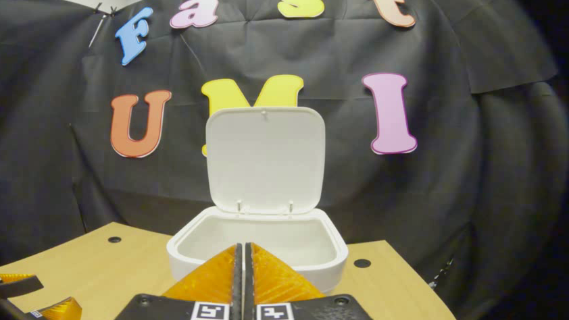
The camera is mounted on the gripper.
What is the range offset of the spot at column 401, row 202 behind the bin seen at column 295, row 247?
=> 30.4 centimetres
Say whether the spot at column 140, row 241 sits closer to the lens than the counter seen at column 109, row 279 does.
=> Nope
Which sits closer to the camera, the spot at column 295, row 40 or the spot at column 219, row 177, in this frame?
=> The spot at column 219, row 177
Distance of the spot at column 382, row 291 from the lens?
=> 42.5 centimetres
